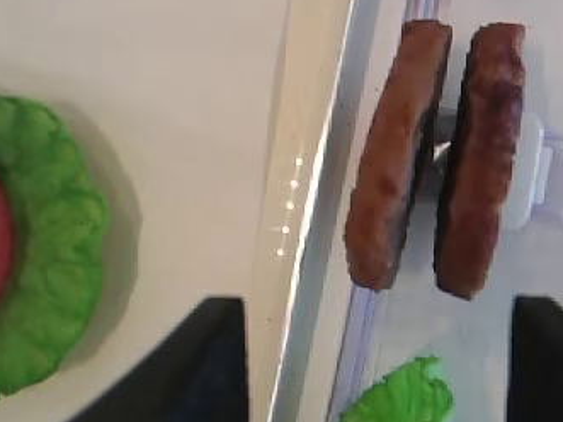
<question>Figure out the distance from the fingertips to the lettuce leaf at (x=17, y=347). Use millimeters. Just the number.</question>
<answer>225</answer>
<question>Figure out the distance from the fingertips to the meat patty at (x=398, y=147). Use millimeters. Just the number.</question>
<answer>112</answer>
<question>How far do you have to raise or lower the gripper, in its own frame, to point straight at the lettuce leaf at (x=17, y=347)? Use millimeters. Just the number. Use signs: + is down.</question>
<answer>99</answer>
